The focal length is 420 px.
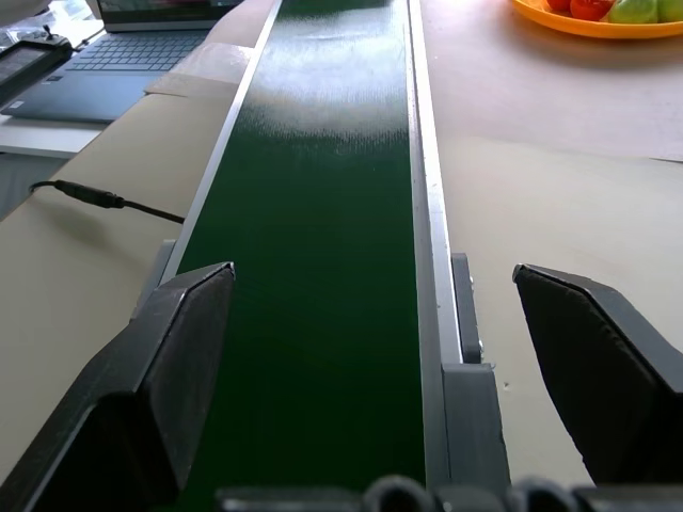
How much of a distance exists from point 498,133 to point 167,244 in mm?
216

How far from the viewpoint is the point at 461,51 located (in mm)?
343

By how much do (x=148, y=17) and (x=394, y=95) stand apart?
2.016 feet

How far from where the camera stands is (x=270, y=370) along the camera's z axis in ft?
0.36

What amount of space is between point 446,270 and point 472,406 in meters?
0.04

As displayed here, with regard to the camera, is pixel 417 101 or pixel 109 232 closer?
pixel 417 101

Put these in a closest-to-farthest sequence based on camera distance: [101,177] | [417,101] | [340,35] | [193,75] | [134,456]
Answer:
[134,456], [417,101], [340,35], [101,177], [193,75]

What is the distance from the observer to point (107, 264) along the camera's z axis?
224mm

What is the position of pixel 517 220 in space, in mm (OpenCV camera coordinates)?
(93, -19, 220)

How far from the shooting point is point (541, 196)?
229mm

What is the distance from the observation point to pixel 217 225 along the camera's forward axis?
150 millimetres

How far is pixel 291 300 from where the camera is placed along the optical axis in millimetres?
128

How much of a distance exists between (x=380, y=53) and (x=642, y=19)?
236mm

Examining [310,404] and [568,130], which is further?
[568,130]

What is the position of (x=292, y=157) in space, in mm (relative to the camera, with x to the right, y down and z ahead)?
(-19, -40, 167)

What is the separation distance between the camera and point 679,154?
9.36 inches

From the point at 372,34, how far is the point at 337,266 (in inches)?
6.28

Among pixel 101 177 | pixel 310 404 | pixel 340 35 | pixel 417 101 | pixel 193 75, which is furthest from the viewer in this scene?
pixel 193 75

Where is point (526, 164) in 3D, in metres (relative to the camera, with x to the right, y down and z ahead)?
(0.110, -0.055, 0.247)

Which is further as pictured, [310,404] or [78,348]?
[78,348]

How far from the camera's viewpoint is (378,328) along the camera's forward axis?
4.68 inches

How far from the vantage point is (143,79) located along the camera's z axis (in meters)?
0.52

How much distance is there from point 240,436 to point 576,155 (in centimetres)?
24.5
